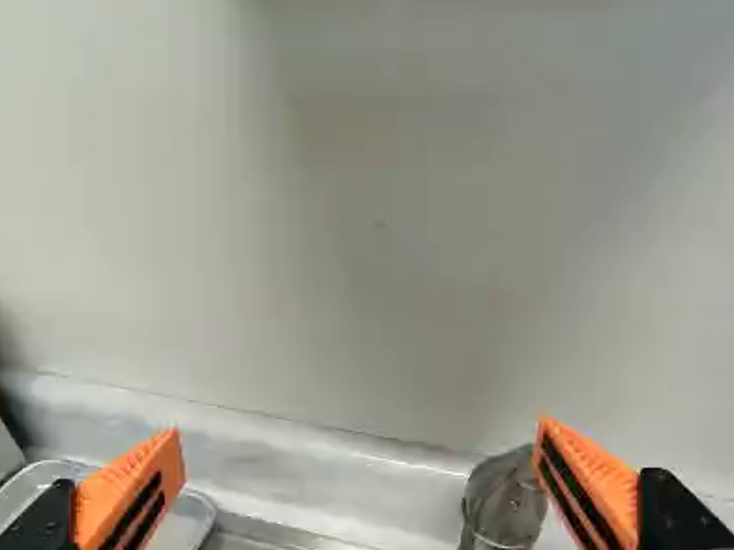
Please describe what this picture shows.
Two orange and black gripper fingers extend in front of a plain, pale wall, with a clear container and part of a tray visible on a metallic surface below.

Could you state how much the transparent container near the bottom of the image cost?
The price of the container cannot be determined from the photo.

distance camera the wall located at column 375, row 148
about 11.7in

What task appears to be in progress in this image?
The specific task is not clear, as the open gripper is not holding anything.

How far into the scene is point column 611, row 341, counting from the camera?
about 12.3in

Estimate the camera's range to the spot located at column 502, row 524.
about 9.6in

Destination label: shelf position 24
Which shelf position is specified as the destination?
Shelf position 24.

